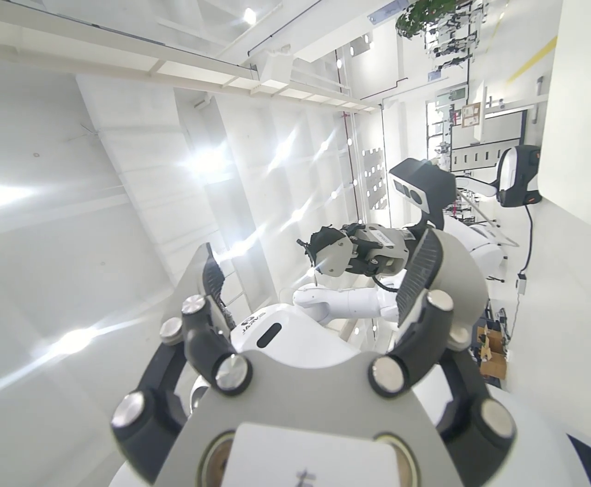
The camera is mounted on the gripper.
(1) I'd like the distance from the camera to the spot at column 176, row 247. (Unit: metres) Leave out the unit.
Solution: 4.00
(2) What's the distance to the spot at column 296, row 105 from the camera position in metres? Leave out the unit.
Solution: 5.99
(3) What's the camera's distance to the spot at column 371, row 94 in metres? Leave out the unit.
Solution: 6.84
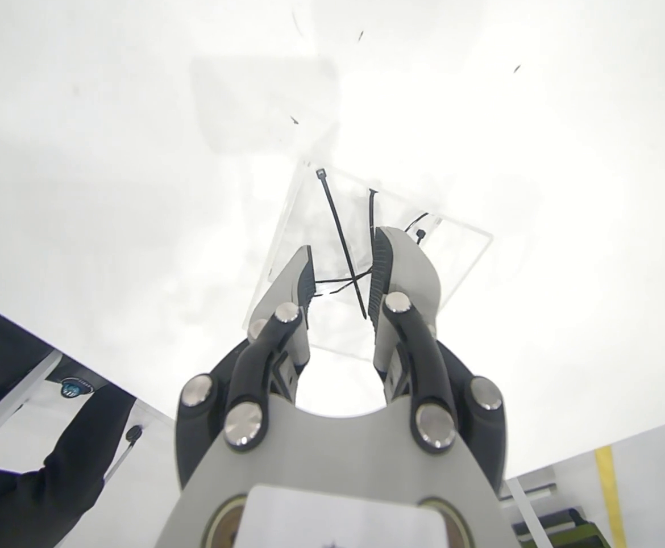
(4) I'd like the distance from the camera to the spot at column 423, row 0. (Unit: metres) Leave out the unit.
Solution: 0.09
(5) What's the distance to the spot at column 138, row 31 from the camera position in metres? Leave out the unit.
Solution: 0.10
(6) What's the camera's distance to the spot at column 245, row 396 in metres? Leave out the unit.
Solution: 0.07
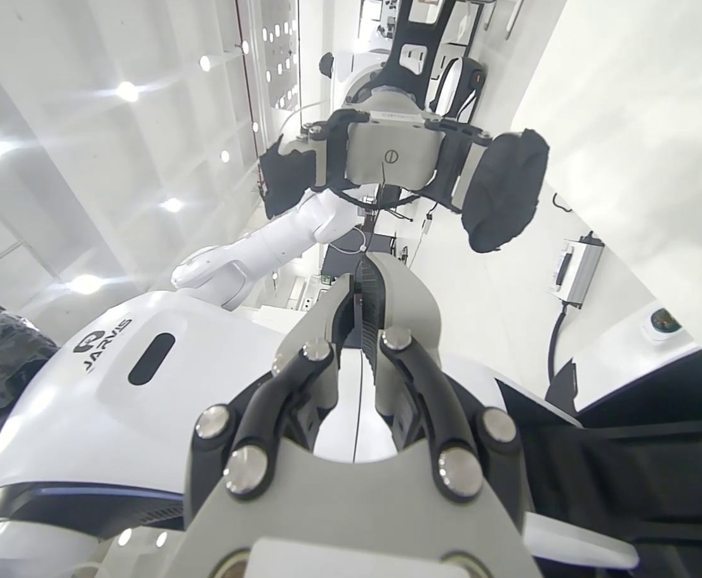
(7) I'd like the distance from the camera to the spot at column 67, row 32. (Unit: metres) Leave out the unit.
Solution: 3.24
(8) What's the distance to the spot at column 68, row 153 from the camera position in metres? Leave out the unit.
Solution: 3.60
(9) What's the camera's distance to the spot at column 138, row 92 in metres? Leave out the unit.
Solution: 4.11
